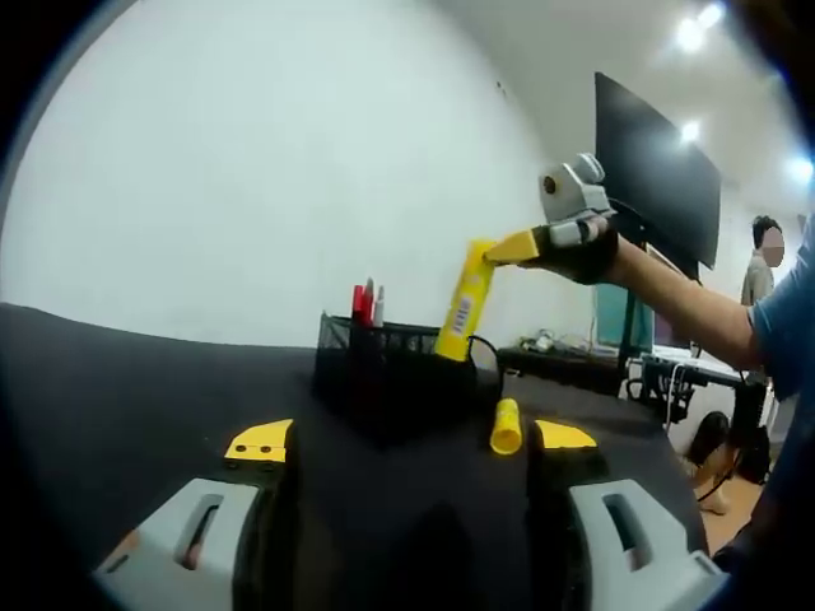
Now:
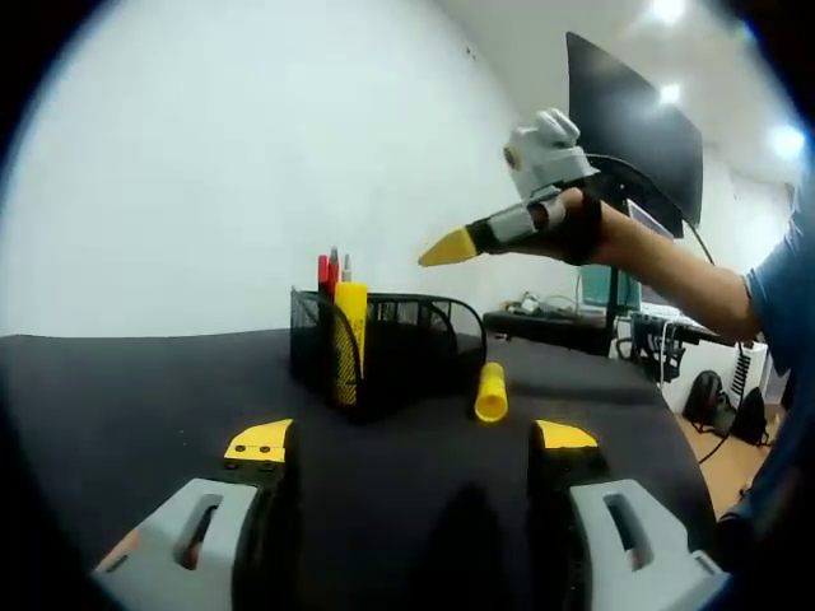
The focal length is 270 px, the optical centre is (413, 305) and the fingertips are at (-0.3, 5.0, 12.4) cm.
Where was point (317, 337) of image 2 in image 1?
[345, 360]
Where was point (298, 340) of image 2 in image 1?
[324, 361]
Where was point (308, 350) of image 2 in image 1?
[335, 372]
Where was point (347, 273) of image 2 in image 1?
[380, 303]
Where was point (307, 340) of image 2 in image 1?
[334, 362]
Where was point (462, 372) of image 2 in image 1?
[480, 406]
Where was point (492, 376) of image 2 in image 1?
[507, 411]
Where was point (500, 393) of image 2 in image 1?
[515, 427]
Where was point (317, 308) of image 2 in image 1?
[349, 334]
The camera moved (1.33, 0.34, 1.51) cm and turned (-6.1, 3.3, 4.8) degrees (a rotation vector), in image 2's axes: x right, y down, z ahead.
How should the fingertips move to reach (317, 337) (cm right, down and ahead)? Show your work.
Match in image 1: (345, 360)
Lens distortion: too large to triangulate
Estimated depth ~ 25.1 cm
Right of the camera ~ -9.3 cm
Down from the camera ~ 3.1 cm
Offset = (right, down, depth) - fingertips = (-9.3, 3.1, 25.1) - (-0.3, 5.0, 12.4) = (-9.0, -1.9, 12.7) cm
Between the fingers? no
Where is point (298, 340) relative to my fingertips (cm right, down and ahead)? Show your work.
Match in image 1: (324, 361)
Lens distortion: too large to triangulate
Estimated depth ~ 27.9 cm
Right of the camera ~ -12.7 cm
Down from the camera ~ 3.8 cm
Offset = (right, down, depth) - fingertips = (-12.7, 3.8, 27.9) - (-0.3, 5.0, 12.4) = (-12.4, -1.2, 15.5) cm
Between the fingers? no
